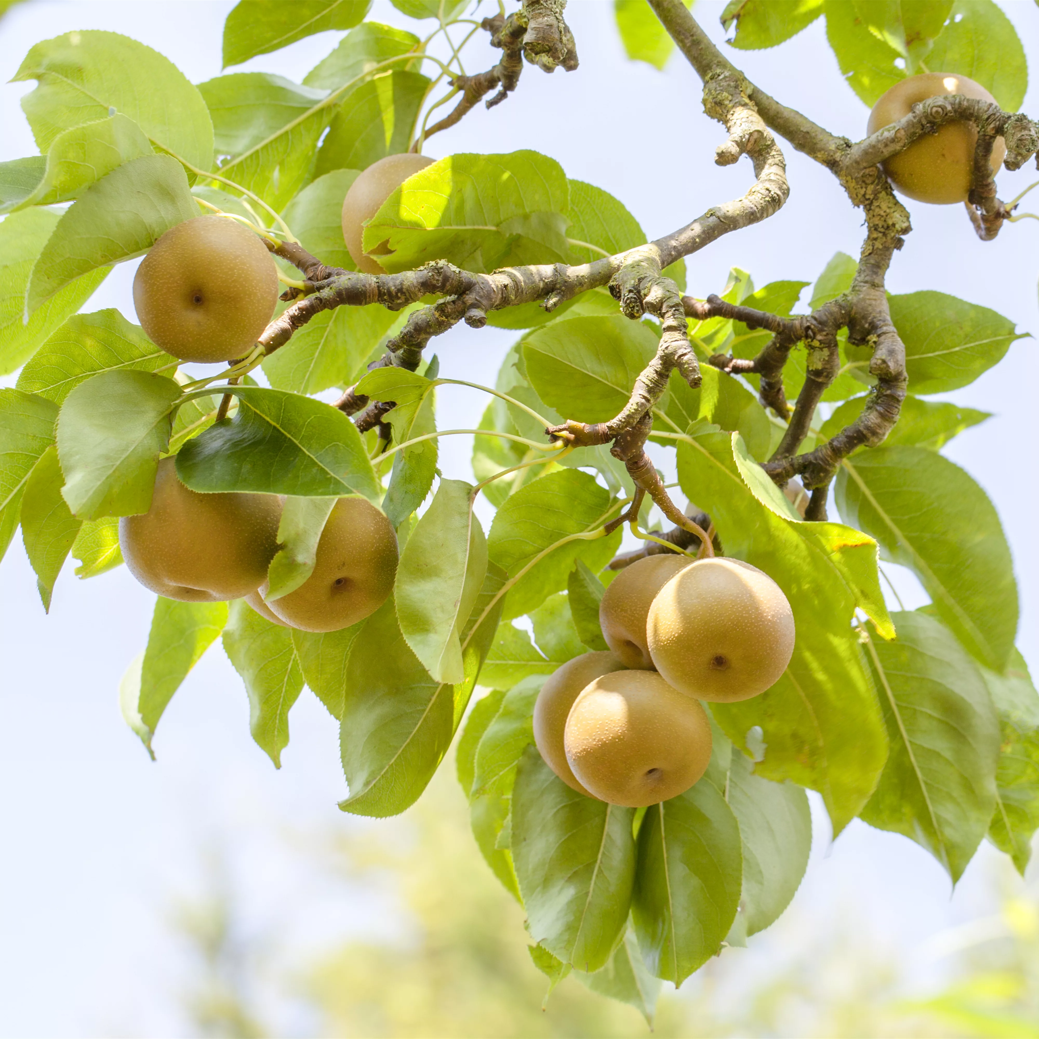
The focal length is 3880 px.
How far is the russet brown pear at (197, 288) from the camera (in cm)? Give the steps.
Endpoints: (206, 214), (206, 362)
True span ≈ 6.1 cm
Apparent span = 362 - 214 = 148 px
Depth = focal length × true span / apparent span = 3880 × 6.1 / 148 = 159.9 cm
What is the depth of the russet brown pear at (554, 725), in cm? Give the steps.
Endpoints: (606, 650), (568, 786)
True span ≈ 6.2 cm
Apparent span = √((606 - 568)² + (786 - 650)²) = 141 px
Depth = focal length × true span / apparent span = 3880 × 6.2 / 141 = 170.6 cm
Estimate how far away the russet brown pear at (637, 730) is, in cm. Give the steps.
Endpoints: (563, 737), (711, 737)
True span ≈ 6.3 cm
Apparent span = 711 - 563 = 148 px
Depth = focal length × true span / apparent span = 3880 × 6.3 / 148 = 165.2 cm
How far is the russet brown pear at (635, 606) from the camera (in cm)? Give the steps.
Endpoints: (670, 554), (630, 668)
True span ≈ 5.3 cm
Apparent span = √((670 - 630)² + (668 - 554)²) = 121 px
Depth = focal length × true span / apparent span = 3880 × 5.3 / 121 = 170.0 cm
